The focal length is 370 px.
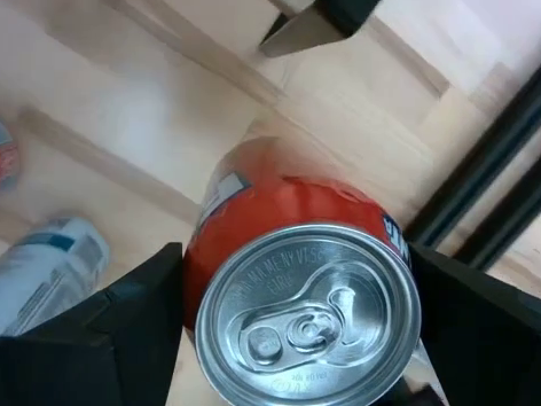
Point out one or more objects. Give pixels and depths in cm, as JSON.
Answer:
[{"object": "red Fanta can", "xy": [303, 296], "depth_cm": 8.7}]

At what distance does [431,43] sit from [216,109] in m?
0.15

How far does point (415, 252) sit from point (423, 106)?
0.661 feet

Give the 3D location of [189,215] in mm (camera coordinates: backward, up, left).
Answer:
(-277, -9, 60)

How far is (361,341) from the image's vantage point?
0.09m

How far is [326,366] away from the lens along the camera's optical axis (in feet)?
0.29

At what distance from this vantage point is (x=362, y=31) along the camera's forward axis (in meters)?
0.25

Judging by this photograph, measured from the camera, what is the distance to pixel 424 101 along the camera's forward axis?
0.27 meters

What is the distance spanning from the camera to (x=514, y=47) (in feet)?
0.85

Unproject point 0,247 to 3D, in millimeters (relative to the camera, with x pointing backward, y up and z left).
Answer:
(-269, -32, 195)

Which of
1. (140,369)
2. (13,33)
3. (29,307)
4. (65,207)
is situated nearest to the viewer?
(140,369)

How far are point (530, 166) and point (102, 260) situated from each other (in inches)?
12.96

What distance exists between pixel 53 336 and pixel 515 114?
1.020 feet

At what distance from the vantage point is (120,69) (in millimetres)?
239

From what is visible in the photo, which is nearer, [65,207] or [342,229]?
[342,229]

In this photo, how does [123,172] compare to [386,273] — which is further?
[123,172]

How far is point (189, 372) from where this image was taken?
32.4cm

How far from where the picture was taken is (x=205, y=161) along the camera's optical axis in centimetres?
26.4
